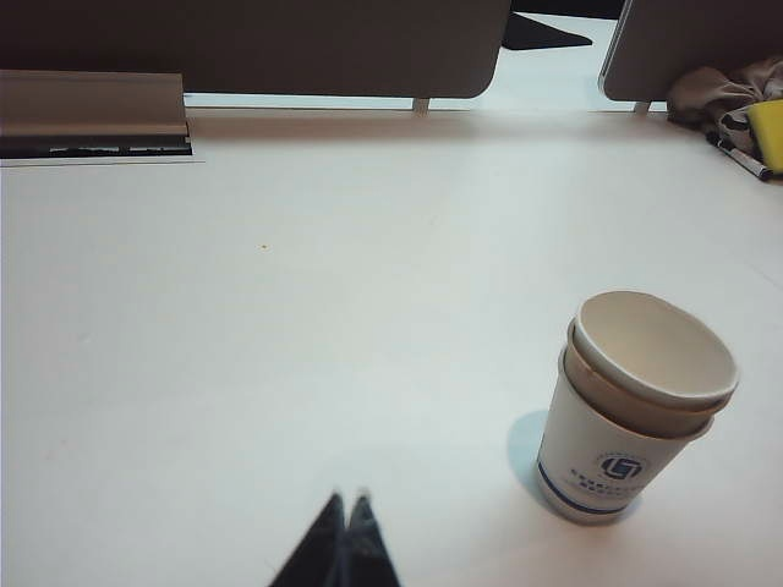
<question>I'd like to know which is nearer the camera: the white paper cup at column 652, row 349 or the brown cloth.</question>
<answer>The white paper cup</answer>
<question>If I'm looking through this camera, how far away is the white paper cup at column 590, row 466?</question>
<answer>0.278 m</answer>
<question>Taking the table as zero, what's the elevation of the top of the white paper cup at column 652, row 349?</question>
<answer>0.115 m</answer>
